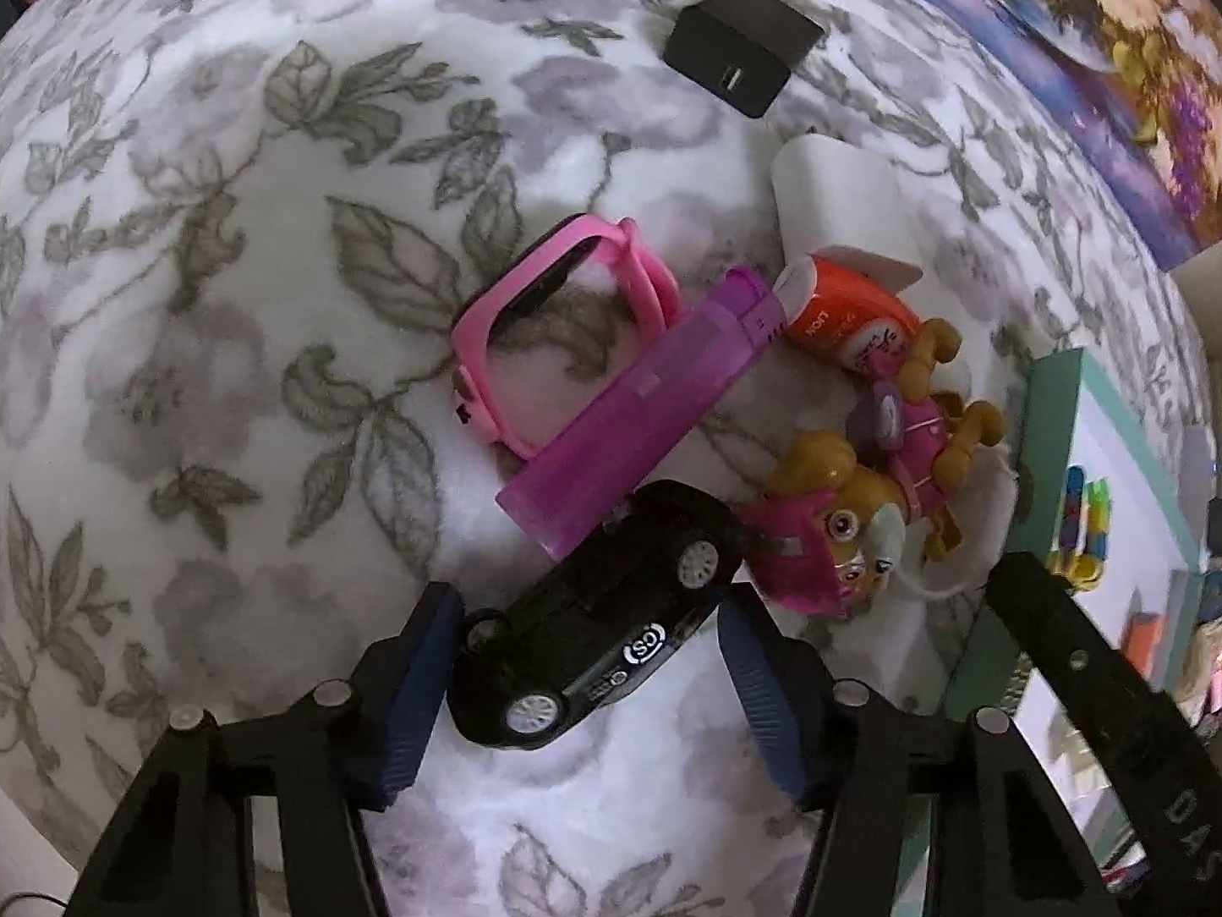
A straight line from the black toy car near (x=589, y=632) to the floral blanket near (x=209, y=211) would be sixteen centimetres long.
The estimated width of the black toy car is three centimetres.
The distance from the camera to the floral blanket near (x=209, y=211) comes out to twelve centimetres.
